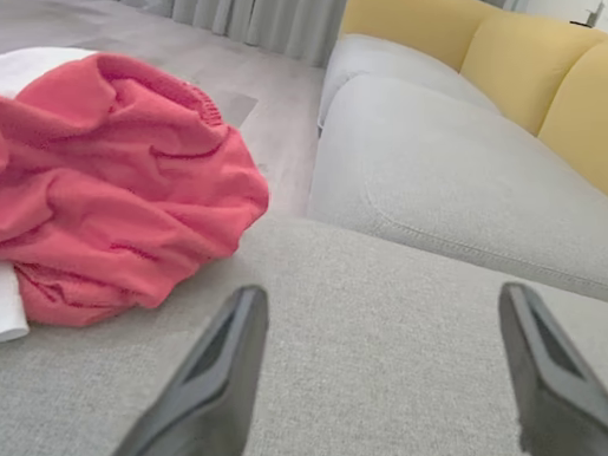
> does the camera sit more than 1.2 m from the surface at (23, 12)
Yes.
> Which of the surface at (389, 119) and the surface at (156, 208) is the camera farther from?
The surface at (389, 119).
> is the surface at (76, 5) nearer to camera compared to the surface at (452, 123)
No.
